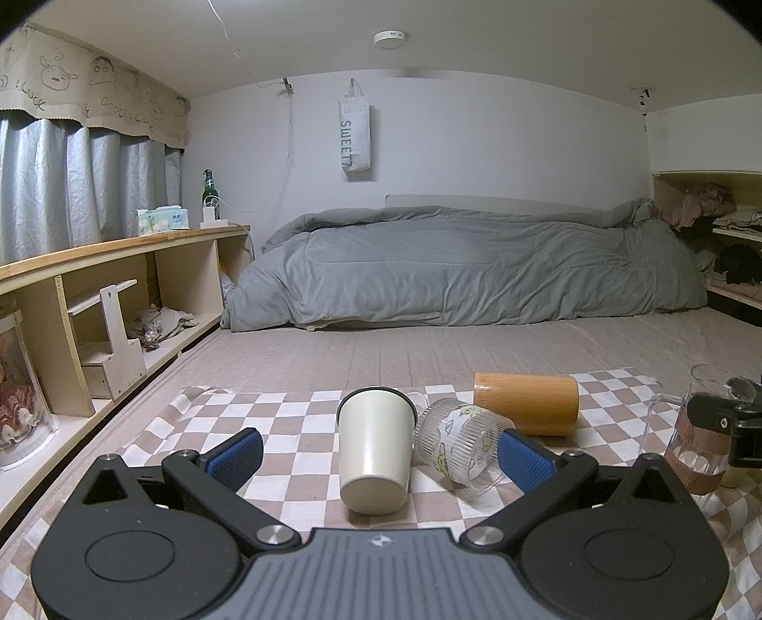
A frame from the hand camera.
Reading the scene right to left like a line of text, which comes first, the bamboo cup located at (526,403) or the cream cup located at (374,453)?
the bamboo cup
Would shoving the bamboo cup located at (526,403) leftward bring it closer to the middle of the picture?
yes
